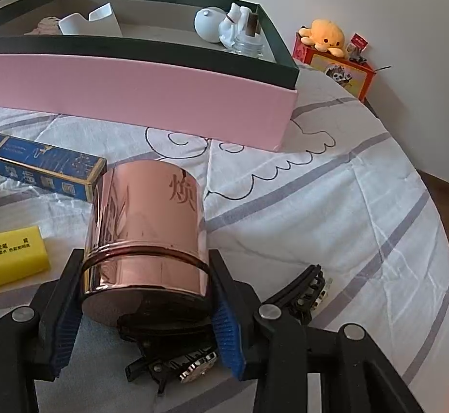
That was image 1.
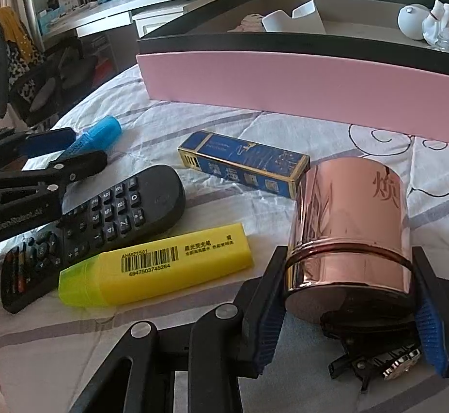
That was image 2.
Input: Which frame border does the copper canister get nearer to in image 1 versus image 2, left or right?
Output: left
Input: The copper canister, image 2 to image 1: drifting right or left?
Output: left
